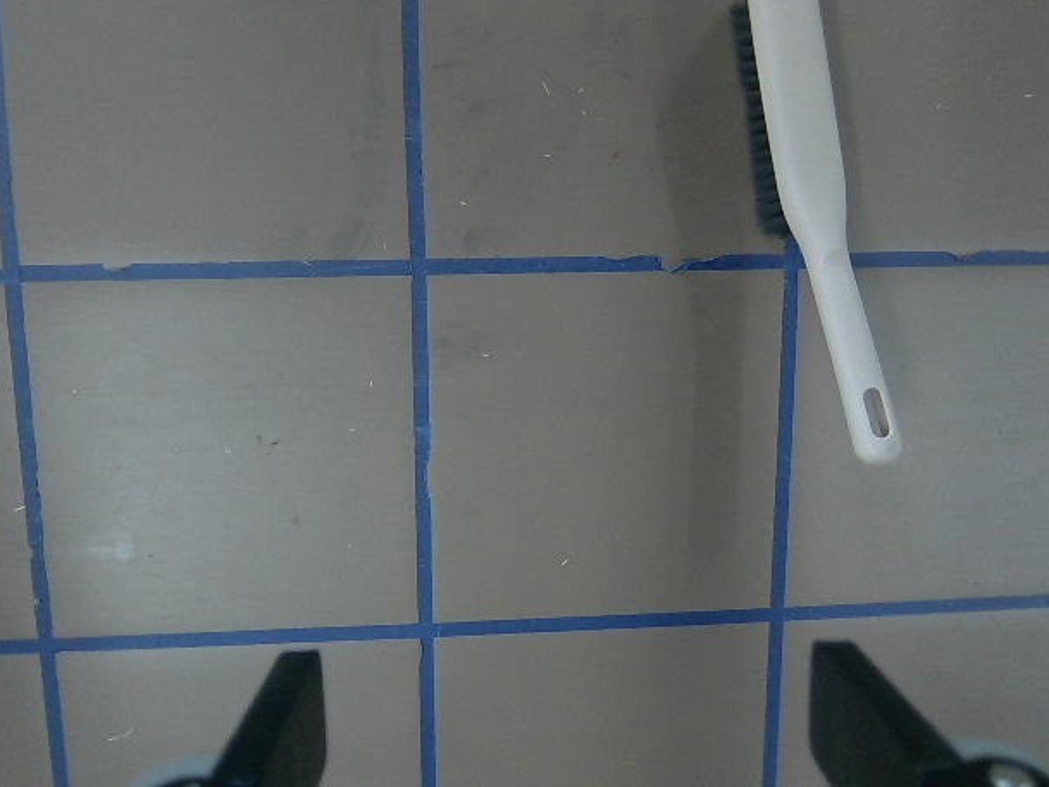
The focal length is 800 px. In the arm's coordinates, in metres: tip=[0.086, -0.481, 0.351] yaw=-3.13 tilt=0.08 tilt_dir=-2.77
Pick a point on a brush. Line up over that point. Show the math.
Brush: at (779, 28)
Going straight down, the gripper lands at: (485, 425)
Gap right in the picture ~ 0.168 m
Gap up in the picture ~ 0.226 m
Picture right, in the arm's axes = (cos(yaw), sin(yaw)) = (cos(-3.13), sin(-3.13)) = (-1.000, -0.012)
Picture up, in the arm's axes = (-sin(yaw), cos(yaw)) = (0.012, -1.000)
Move = gap right * picture right + gap up * picture up = 0.168 * (-1.000, -0.012) + 0.226 * (0.012, -1.000) = (-0.165, -0.228) m
Goal = tip + move = (0.086, -0.481) + (-0.165, -0.228) = (-0.079, -0.709) m
Length of the move = sqrt((-0.165)**2 + (-0.228)**2) = 0.281 m
Lined up before the move (within 0.02 m)? 0.281 >= 0.02, so no
